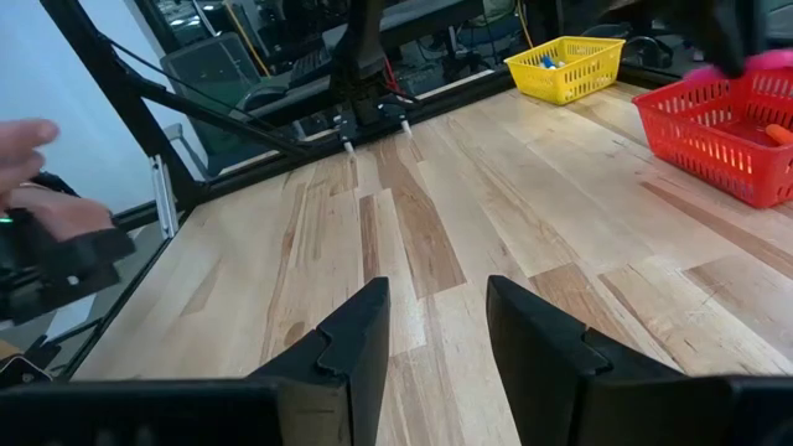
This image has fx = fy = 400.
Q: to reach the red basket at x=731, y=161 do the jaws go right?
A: yes
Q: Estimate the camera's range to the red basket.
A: 0.294 m
